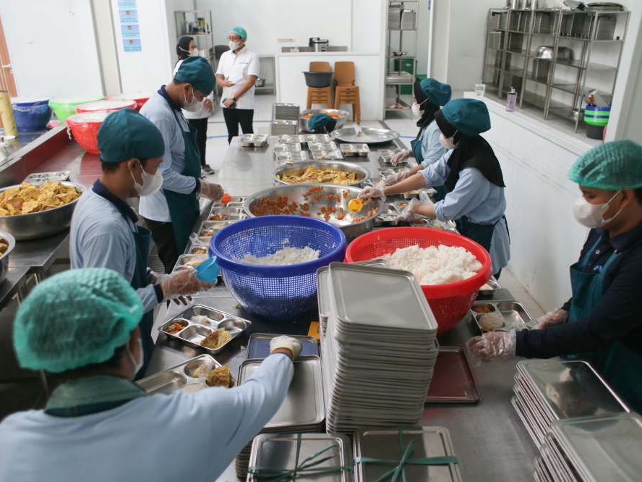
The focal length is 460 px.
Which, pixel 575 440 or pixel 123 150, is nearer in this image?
pixel 575 440

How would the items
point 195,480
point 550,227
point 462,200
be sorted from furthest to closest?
point 550,227, point 462,200, point 195,480

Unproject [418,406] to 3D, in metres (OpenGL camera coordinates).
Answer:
(0.29, -0.49, -1.35)

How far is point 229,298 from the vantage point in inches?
90.1

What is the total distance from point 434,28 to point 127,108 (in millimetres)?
6161

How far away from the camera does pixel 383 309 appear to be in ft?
4.24

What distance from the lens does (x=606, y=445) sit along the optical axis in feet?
4.04

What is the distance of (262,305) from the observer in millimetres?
2007

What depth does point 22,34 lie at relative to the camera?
7602 mm

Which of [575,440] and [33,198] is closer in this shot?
[575,440]

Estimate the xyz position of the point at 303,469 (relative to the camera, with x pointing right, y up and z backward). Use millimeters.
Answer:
(-49, -634, -1273)

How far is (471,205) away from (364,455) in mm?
1848

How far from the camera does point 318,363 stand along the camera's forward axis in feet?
5.53

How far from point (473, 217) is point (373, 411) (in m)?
1.85

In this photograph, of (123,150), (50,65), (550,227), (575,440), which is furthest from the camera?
(50,65)

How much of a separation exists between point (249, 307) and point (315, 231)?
0.56 meters

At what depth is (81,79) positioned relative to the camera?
8034mm

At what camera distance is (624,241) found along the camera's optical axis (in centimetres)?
164

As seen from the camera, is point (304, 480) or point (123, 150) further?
point (123, 150)

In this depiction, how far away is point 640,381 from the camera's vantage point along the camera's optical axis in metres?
1.78

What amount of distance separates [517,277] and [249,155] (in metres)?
3.03

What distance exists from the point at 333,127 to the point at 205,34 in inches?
252

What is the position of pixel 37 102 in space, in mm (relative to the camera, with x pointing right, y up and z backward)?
(-3013, 1474, -4869)
